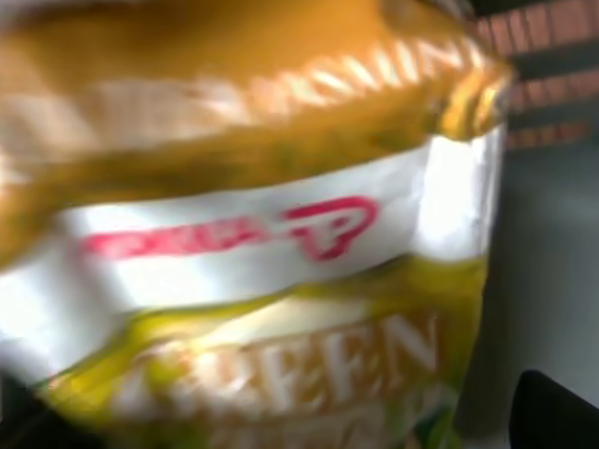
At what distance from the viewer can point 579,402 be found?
7.7 centimetres

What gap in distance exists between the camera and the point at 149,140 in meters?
0.035

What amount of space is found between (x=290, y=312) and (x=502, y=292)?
0.098 meters

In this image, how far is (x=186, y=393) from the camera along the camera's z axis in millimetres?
60

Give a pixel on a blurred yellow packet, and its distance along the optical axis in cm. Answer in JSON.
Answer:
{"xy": [230, 233], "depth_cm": 4.2}

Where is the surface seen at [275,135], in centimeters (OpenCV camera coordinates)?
(-0.2, -0.7, 3.6)

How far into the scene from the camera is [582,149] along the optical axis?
0.376 ft

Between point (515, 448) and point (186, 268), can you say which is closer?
point (186, 268)

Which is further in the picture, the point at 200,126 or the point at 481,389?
the point at 481,389

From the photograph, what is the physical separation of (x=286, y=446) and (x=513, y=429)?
52 millimetres

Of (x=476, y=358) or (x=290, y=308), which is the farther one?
(x=476, y=358)

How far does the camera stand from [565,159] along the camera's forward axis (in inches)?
4.68

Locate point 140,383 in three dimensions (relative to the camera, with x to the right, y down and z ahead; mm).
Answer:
(-20, 20, 59)

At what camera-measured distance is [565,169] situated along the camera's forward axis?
0.121 m

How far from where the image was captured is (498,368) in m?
0.129

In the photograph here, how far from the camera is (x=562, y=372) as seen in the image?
123 millimetres

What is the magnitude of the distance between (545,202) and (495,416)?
62 millimetres

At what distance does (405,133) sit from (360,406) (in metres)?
0.041
